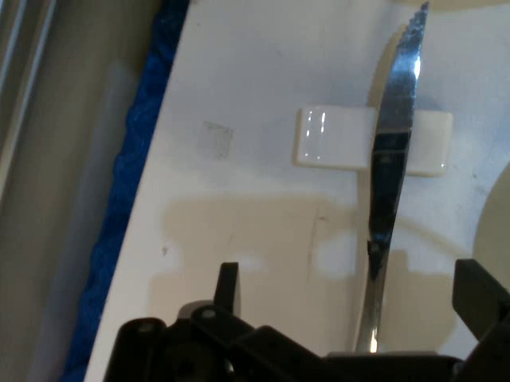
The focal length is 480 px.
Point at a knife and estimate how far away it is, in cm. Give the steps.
Position in the image: (392, 138)
Edges: (370, 173), (403, 178)
Apparent span = √((403 − 370)² + (178 − 173)²) = 33 px
Physical span ≈ 1.6 cm
Depth = focal length × physical span / apparent span = 480 × 1.6 / 33 = 23.3 cm
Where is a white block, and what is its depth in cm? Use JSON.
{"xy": [335, 134], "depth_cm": 24.7}
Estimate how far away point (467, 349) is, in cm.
24.6
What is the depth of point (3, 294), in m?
0.406
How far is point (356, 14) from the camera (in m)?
0.261
